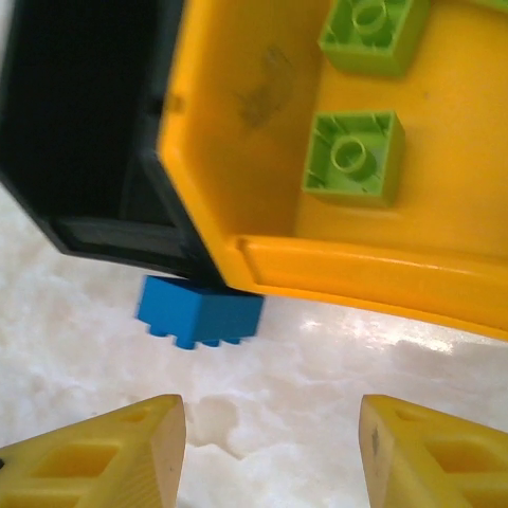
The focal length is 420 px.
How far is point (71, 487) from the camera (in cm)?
5.7
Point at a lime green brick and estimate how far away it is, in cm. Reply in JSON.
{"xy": [356, 152], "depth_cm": 16.2}
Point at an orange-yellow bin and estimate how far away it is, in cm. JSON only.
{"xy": [499, 214], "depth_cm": 14.9}
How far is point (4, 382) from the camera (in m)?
0.303
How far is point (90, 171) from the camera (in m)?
0.234
